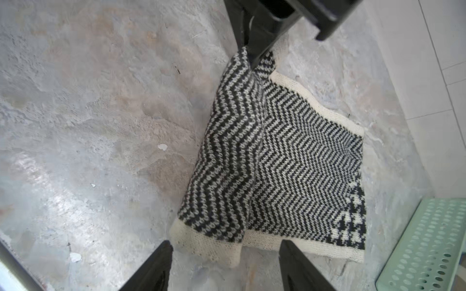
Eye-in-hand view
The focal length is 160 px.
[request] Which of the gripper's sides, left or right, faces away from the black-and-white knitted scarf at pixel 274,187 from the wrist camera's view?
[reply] Left.
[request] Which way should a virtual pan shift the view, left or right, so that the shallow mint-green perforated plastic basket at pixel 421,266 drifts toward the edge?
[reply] Left.
